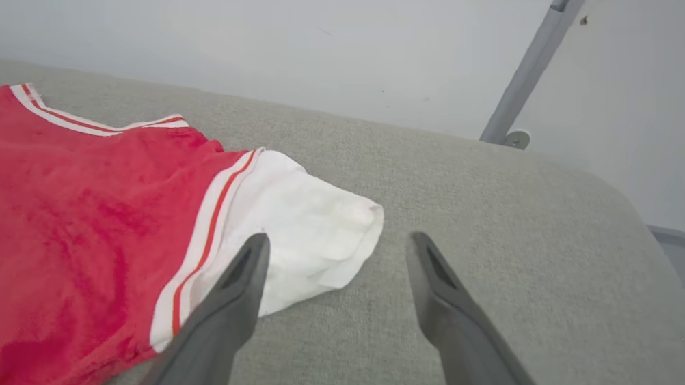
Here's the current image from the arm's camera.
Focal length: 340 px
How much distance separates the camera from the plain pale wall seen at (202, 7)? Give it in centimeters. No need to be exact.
42
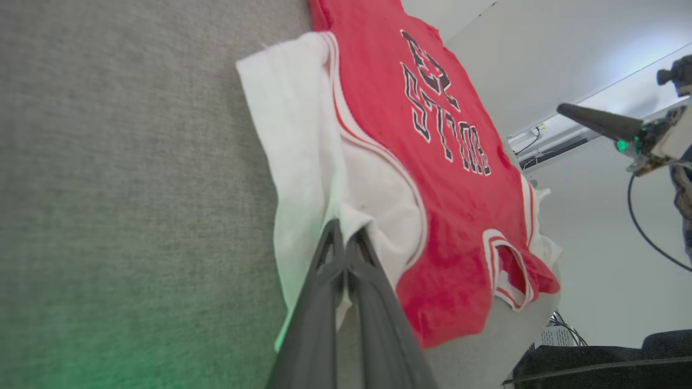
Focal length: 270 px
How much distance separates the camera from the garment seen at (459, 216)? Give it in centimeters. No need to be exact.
18
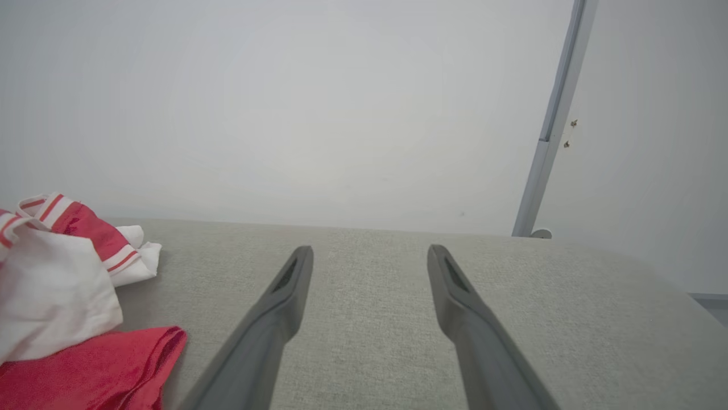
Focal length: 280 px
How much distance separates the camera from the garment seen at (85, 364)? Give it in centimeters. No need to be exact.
18
